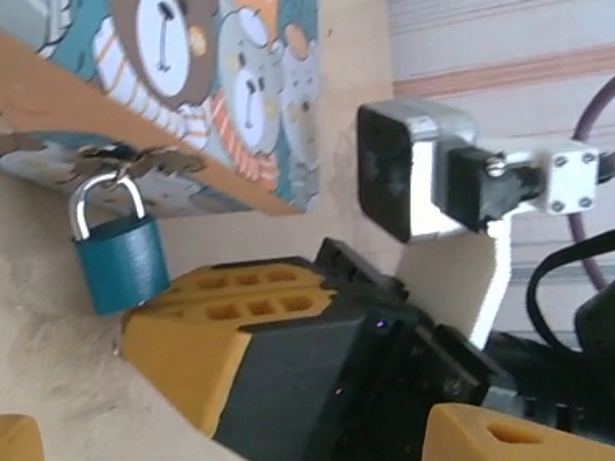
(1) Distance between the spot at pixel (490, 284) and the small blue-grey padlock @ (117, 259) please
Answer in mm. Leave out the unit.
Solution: 114
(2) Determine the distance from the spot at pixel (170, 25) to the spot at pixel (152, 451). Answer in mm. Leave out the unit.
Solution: 177
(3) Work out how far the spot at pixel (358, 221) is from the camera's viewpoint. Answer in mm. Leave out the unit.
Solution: 559
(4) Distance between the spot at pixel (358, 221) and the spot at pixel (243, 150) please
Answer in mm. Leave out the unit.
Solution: 380
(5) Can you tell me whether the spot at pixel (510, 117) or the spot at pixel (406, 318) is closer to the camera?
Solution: spot at pixel (406, 318)
